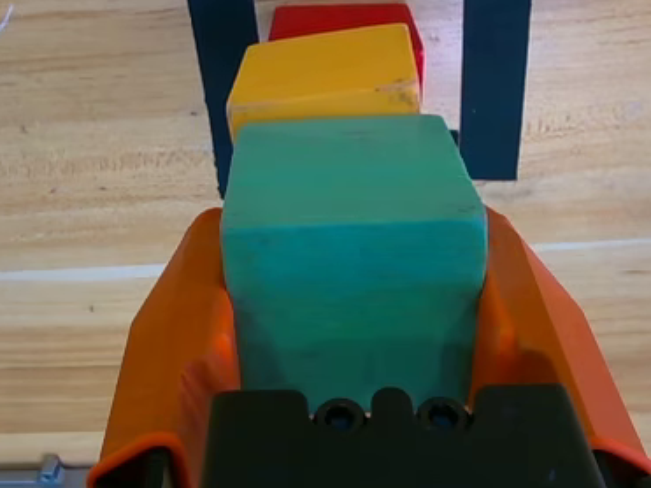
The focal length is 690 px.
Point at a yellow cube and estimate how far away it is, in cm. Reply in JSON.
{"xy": [357, 71], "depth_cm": 14.5}
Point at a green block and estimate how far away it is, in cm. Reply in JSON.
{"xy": [357, 216], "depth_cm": 10.8}
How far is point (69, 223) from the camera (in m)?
0.251
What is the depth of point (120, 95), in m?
0.223
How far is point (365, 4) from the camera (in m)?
0.205
